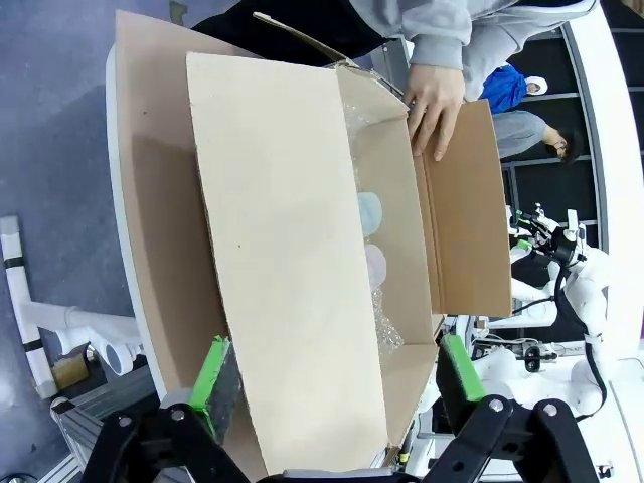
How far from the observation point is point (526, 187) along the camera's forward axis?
4.175m

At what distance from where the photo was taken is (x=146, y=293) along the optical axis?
0.732 ft

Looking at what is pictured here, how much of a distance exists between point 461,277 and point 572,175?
4.500 meters

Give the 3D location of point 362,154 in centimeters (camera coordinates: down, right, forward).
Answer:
(-13.8, 6.1, 52.8)

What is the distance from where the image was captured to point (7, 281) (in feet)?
2.540

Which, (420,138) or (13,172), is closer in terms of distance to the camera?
(420,138)

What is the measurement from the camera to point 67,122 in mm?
965

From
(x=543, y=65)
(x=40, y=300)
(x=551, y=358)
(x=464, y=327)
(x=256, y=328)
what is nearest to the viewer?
(x=256, y=328)

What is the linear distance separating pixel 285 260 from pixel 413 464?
4.605 ft

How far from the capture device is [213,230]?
0.201 metres

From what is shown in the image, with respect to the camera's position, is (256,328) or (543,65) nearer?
(256,328)

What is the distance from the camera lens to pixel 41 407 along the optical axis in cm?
81.8

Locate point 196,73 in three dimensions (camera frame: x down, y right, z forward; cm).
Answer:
(-10.5, -7.6, 19.6)

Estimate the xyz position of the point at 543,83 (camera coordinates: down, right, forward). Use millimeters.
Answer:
(-1426, 1932, 2529)

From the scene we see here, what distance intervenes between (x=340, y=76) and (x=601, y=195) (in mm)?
4842

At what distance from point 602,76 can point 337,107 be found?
5.014 meters

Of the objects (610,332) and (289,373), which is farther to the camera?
(610,332)

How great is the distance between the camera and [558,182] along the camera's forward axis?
3.940m

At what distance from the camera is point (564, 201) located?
396.6 centimetres

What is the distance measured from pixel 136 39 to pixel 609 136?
16.555 feet

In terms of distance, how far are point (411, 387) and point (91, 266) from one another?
3.565 ft

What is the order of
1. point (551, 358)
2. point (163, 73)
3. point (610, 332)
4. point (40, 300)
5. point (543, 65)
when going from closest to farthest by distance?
1. point (163, 73)
2. point (610, 332)
3. point (40, 300)
4. point (551, 358)
5. point (543, 65)

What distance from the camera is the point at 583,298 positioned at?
77.4 cm
